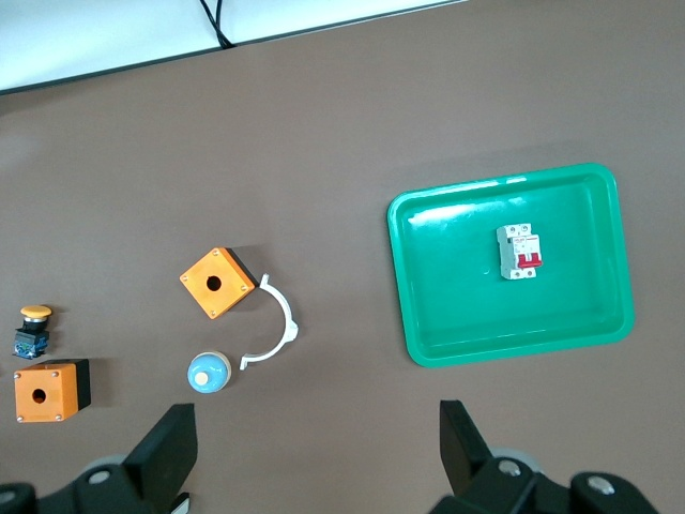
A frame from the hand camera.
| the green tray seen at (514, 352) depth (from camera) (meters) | 0.610 |
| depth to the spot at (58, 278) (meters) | 0.670 |
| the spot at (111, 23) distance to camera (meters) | 0.653 |
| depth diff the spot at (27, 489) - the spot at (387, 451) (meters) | -0.551 |
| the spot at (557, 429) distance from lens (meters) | 0.635 |
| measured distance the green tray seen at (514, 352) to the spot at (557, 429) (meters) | 0.150 |
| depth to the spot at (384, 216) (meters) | 0.641 |
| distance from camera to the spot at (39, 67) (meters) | 0.661 |
